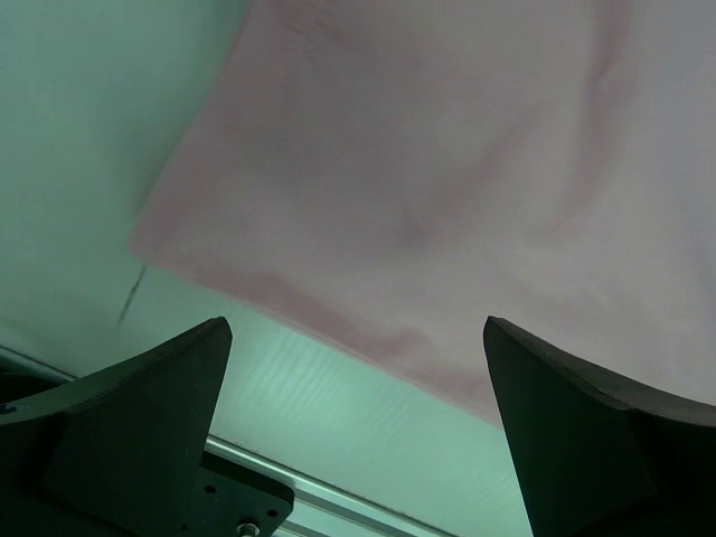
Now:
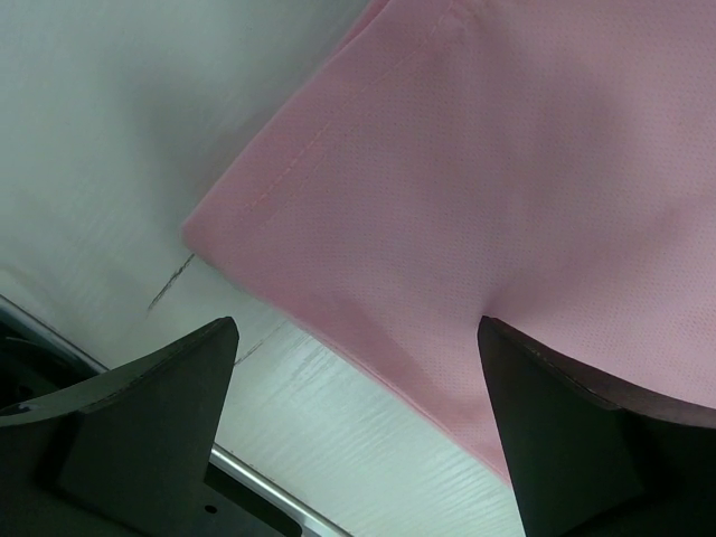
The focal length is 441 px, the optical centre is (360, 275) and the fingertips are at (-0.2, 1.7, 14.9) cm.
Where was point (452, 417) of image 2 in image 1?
[381, 354]
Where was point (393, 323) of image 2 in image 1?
[314, 288]
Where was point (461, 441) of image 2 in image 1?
[393, 371]
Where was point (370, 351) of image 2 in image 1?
[302, 314]
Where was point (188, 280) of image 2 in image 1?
[147, 290]
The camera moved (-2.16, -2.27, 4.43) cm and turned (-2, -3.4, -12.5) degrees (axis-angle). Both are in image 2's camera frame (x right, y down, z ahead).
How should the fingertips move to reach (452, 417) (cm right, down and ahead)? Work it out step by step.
Match in image 1: (381, 354)
Lens distortion: small
With the camera's turn undone = (381, 354) rotated by (2, 3.4, 12.5) degrees = (391, 344)
Shift in y = 344 - 417 = -73 px
Pixels from centre = 344 - 275 = 69 px
Depth = (focal length * move down - pixels from centre * move ahead) / shift = (441 * (-2.27) - 69 * 4.43) / (-73) = (-1001.07 - 305.67) / (-73) = -1306.74 / (-73) = 17.9 cm
Right of the camera = (x - centre x) * depth / focal length = (452 - 360) * 17.9 / 441 = 3.7 cm
Down from the camera = (y - centre y) * depth / focal length = (417 - 275) * 17.9 / 441 = 5.8 cm
Offset = (right, down, depth) - fingertips = (3.7, 5.8, 17.9) - (-0.2, 1.7, 14.9) = (3.9, 4.1, 3.0) cm
Between the fingers? no
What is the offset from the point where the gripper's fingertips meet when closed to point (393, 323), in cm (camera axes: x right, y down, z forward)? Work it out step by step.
Match in image 1: (314, 288)
Lens distortion: small
With the camera's turn undone = (314, 288) rotated by (2, 3.4, 12.5) degrees = (340, 265)
Shift in y = 265 - 323 = -58 px
Pixels from centre = 265 - 275 = -10 px
Depth = (focal length * move down - pixels from centre * move ahead) / shift = (441 * (-2.27) - (-10) * 4.43) / (-58) = (-1001.07 - (-44.3)) / (-58) = -956.77 / (-58) = 16.5 cm
Right of the camera = (x - centre x) * depth / focal length = (393 - 360) * 16.5 / 441 = 1.2 cm
Down from the camera = (y - centre y) * depth / focal length = (323 - 275) * 16.5 / 441 = 1.8 cm
Offset = (right, down, depth) - fingertips = (1.2, 1.8, 16.5) - (-0.2, 1.7, 14.9) = (1.4, 0.1, 1.6) cm
Between the fingers? maybe
